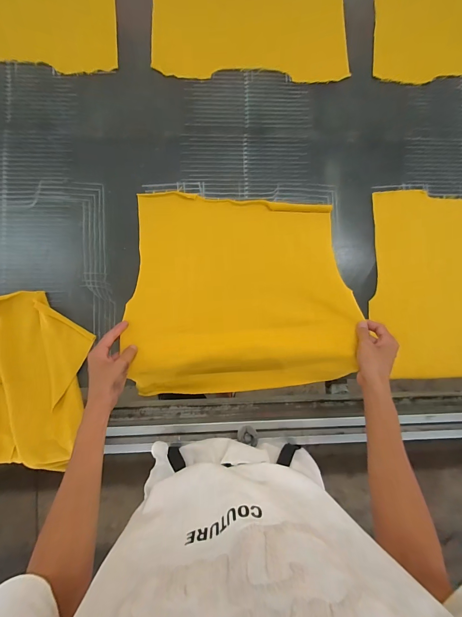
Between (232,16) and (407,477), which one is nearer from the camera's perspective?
(407,477)

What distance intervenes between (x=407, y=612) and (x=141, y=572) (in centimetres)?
24.1

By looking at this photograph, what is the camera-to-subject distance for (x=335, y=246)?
24.31 inches

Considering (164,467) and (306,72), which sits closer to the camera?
(164,467)

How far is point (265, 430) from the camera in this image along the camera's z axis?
1.943 ft

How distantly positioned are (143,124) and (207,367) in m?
0.534

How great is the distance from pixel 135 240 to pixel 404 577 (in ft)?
2.068

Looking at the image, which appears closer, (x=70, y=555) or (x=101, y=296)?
(x=70, y=555)

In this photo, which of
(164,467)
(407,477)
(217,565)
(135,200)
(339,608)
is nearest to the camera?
(339,608)

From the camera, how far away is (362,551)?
301 mm

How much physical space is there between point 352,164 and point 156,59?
1.610 feet

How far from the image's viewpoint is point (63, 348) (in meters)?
0.563

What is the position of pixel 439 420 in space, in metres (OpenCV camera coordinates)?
(0.430, 0.231, 0.590)

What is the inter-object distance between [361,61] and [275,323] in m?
0.617

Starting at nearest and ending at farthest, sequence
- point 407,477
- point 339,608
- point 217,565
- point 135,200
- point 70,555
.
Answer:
point 339,608
point 217,565
point 70,555
point 407,477
point 135,200

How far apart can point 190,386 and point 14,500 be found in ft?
4.475

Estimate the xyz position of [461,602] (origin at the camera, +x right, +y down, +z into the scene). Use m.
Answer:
(0.217, 0.276, 0.269)

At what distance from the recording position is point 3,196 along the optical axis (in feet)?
1.955

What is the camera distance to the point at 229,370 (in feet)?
1.907

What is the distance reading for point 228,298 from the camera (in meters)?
0.590

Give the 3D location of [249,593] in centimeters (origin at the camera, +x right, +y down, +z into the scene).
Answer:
(1.5, 23.4, 23.5)

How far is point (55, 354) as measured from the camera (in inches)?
22.18

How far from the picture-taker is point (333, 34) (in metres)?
0.645
